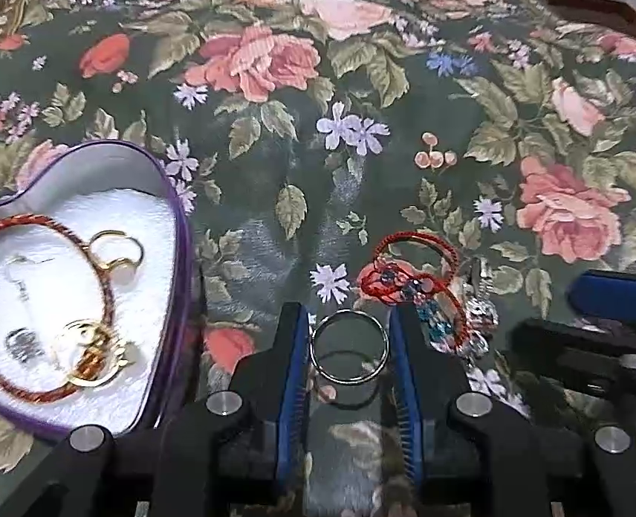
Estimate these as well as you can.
The spot at pixel (240, 350) lies at roughly fifteen centimetres from the camera.
The picture puts the spot at pixel (396, 95) at a depth of nineteen centimetres.
A string stretched from the spot at pixel (44, 14) to the spot at pixel (269, 174) would measure thirty-seven centimetres.
Measured point to point, the spot at pixel (396, 95) and the spot at pixel (206, 221) are ten centimetres apart.
A string stretched from the spot at pixel (61, 107) to the spot at pixel (190, 374) would measure fourteen centimetres.
With the spot at pixel (206, 221) set to zero depth, the spot at pixel (44, 14) sits at seventeen centimetres.
When the spot at pixel (61, 107) and the spot at pixel (190, 374) are compared by distance to the camera, the closer is the spot at pixel (190, 374).
